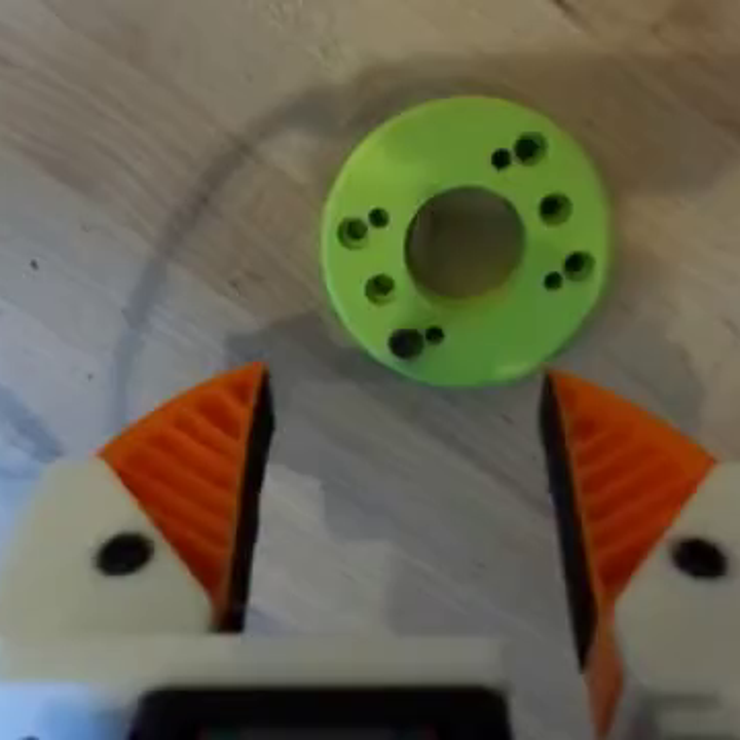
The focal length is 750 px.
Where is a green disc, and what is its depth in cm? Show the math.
Pixel: (477, 146)
Opposite edges: (321, 241), (609, 241)
Apparent size = 609 - 321 = 288 px
Real size ≈ 8.5 cm
Distance = focal length · real size / apparent size = 750 · 8.5 / 288 = 22.1 cm
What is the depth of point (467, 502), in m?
0.268
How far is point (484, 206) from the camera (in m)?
0.236
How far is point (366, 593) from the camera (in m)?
0.279
